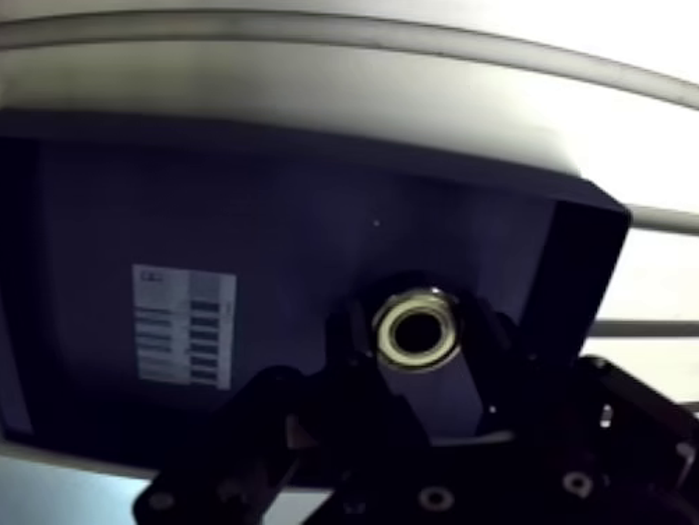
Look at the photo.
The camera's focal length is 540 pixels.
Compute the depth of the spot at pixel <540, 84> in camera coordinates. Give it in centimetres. about 15.8 cm
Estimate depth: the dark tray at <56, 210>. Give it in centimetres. about 16.0 cm
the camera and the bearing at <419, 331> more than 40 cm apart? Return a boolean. false
